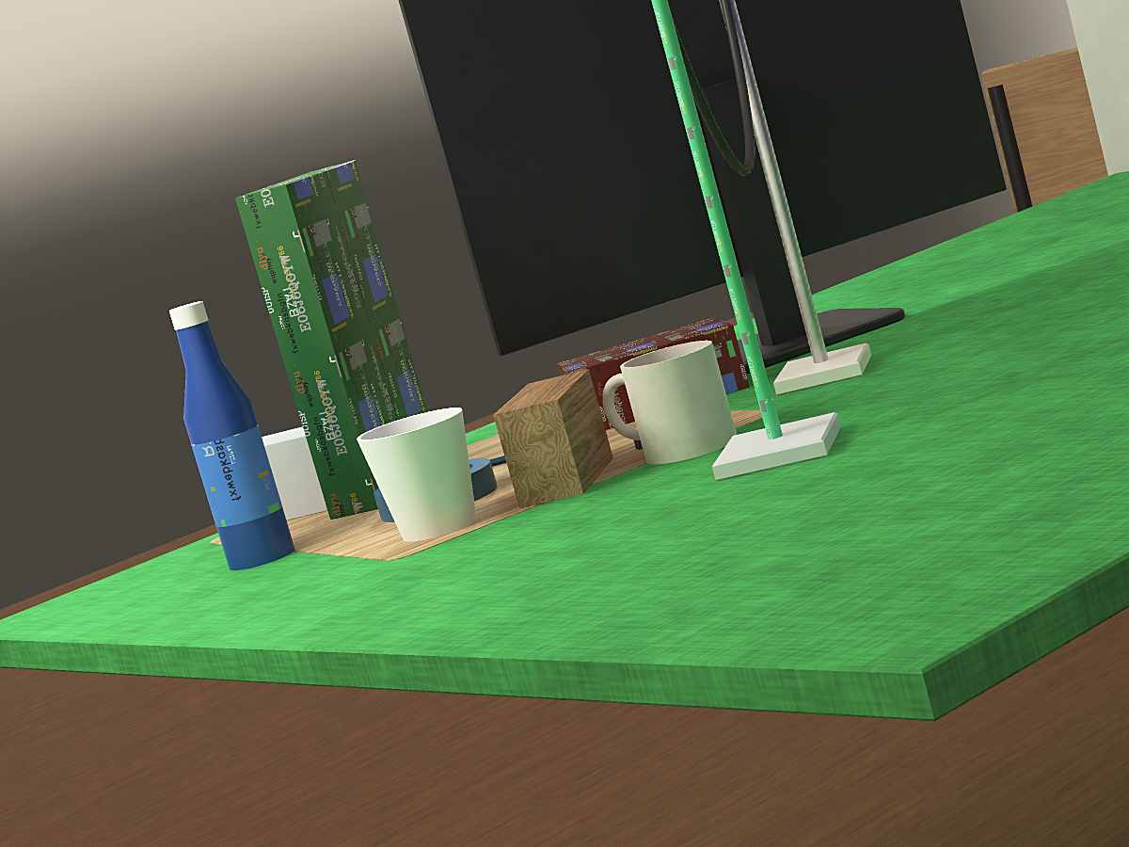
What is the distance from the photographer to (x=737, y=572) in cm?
159.3

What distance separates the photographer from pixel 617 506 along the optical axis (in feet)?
6.307

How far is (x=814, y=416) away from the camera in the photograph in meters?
2.075

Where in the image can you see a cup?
[423, 472]

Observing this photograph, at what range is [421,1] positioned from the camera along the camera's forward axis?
2.340m

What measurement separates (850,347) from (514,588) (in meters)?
0.665

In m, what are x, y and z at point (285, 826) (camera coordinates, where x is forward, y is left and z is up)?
(3.934, 0.452, -0.654)

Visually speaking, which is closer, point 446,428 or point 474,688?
point 474,688

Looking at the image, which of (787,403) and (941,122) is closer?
(787,403)

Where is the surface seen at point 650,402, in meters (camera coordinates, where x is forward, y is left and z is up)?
(2.036, -0.072, 0.018)

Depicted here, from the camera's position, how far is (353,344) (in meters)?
2.239

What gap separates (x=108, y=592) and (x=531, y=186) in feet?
1.900

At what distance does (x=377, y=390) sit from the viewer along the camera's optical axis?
2.274 metres

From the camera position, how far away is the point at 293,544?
2.123m

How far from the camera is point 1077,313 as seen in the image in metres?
2.220

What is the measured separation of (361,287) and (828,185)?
0.533 m

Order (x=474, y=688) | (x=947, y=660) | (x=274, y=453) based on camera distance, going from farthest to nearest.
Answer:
(x=274, y=453)
(x=474, y=688)
(x=947, y=660)

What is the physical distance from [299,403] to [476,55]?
15.91 inches

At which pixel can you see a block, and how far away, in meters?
(553, 439), 2.007 meters
